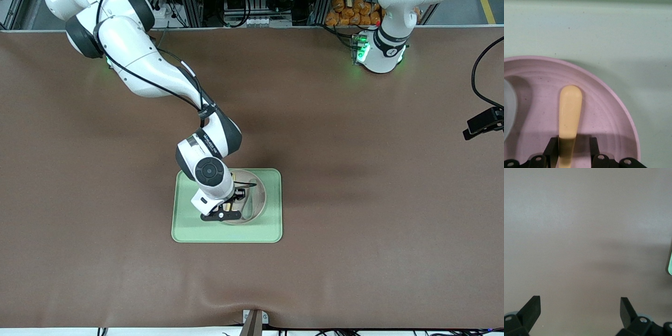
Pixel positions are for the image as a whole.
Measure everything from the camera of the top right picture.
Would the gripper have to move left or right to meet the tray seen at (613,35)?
right

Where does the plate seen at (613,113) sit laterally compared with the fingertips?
0.041 m right

